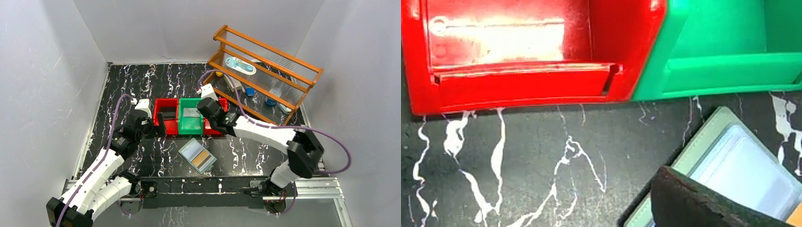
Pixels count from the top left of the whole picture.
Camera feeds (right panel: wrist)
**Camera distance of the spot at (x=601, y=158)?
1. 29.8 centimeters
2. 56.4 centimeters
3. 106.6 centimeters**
1.

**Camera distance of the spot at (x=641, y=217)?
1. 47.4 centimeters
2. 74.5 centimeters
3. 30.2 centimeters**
3.

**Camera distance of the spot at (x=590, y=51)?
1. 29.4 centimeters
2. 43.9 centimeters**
1.

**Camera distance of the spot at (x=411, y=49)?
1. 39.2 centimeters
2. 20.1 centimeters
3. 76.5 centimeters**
2.

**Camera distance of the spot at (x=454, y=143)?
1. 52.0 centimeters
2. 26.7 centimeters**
2.

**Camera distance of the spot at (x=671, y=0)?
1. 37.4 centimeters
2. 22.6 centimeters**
2.

